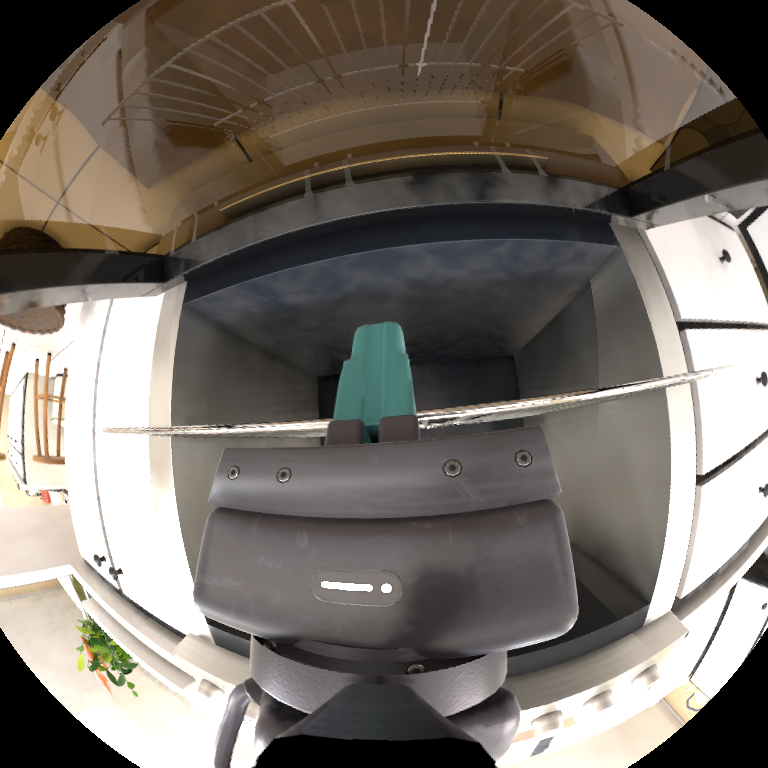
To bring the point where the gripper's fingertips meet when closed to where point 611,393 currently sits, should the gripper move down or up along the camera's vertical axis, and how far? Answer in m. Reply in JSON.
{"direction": "down", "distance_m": 0.019}

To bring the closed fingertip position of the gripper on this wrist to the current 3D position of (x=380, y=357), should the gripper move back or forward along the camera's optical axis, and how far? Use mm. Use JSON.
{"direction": "back", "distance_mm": 29}

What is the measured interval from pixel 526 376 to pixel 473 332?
249mm

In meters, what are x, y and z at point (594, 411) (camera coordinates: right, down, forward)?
(0.350, 0.046, 0.361)

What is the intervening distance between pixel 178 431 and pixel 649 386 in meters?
0.307

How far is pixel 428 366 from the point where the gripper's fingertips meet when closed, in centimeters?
67.7

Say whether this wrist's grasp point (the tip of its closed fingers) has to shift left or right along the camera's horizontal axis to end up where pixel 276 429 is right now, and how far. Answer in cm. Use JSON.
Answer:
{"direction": "left", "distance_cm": 5.9}

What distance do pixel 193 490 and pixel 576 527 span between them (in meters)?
0.667

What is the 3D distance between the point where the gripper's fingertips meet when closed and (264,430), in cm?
7.8

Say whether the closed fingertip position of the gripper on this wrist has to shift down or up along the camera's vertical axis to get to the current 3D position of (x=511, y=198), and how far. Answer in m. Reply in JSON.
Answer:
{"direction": "up", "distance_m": 0.170}

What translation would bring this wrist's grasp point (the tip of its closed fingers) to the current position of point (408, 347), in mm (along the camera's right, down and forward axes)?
(56, -70, 495)

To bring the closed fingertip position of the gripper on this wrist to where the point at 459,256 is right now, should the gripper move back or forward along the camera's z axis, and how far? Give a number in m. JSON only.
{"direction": "forward", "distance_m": 0.158}

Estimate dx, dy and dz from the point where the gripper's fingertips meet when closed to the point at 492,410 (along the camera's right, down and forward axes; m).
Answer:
(0.052, 0.027, -0.006)

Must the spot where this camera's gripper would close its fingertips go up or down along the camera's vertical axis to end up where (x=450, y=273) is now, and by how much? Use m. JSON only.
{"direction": "up", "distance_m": 0.128}

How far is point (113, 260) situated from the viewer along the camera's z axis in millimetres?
176

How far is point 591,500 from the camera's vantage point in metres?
0.356

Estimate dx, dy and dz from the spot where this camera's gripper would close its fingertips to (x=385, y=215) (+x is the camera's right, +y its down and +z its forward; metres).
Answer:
(0.001, -0.155, 0.109)

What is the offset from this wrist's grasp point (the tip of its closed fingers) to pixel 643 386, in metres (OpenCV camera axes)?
(0.153, 0.016, -0.020)

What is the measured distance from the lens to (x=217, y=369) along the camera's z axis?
1.284 ft

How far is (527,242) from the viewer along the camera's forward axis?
0.834 ft
